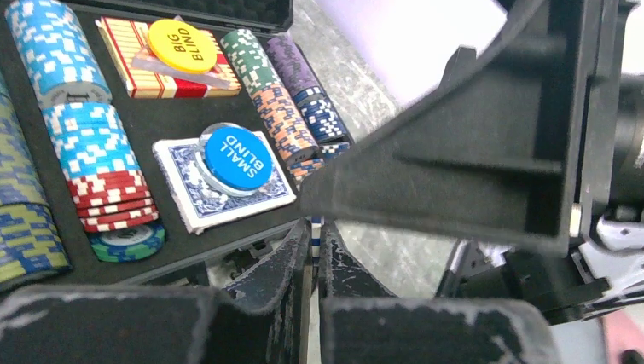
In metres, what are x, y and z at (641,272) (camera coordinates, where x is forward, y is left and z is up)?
(0.327, -0.296, -0.084)

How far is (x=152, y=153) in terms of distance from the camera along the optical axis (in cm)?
24.7

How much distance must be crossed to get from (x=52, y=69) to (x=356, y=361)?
262mm

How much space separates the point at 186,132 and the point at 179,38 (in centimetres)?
7.4

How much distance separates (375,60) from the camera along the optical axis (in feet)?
2.242

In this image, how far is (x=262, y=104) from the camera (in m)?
0.327

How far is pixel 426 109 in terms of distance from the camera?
0.377ft

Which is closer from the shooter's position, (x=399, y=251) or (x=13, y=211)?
(x=13, y=211)

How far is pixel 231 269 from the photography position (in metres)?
0.272

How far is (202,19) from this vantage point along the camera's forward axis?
1.131 feet

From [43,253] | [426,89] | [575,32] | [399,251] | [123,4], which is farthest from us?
[426,89]

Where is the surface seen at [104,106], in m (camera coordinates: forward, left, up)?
(0.228, 0.133, 0.046)

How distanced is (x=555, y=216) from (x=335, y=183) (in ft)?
0.213

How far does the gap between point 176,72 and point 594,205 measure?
26.8 centimetres

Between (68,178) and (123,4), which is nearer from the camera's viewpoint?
(68,178)

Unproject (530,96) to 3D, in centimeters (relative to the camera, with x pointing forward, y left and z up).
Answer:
(11.4, -6.6, 2.7)

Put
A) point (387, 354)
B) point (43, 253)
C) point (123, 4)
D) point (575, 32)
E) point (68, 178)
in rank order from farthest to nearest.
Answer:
1. point (123, 4)
2. point (68, 178)
3. point (43, 253)
4. point (575, 32)
5. point (387, 354)

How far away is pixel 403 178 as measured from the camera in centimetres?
11.6

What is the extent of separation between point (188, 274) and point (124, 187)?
0.205ft

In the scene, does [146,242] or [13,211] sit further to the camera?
[146,242]

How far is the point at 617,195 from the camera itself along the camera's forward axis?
141mm

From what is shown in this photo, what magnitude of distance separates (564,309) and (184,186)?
36.7 centimetres

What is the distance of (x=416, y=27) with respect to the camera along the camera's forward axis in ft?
2.042
